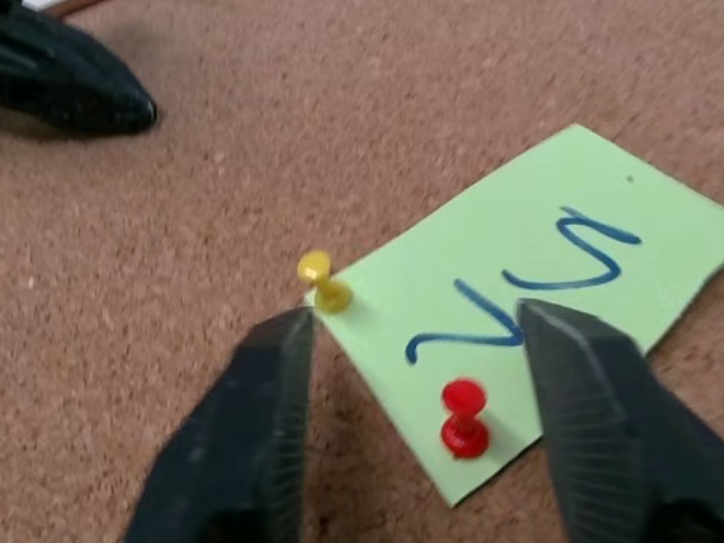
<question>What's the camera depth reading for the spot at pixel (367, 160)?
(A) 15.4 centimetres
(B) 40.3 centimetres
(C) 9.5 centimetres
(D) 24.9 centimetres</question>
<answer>A</answer>
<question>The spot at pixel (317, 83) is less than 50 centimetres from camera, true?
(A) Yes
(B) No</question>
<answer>A</answer>
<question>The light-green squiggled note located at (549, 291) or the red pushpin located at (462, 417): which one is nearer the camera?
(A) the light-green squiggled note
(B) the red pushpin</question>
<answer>B</answer>
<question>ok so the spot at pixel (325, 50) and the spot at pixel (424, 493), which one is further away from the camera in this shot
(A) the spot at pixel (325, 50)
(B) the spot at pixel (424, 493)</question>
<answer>A</answer>
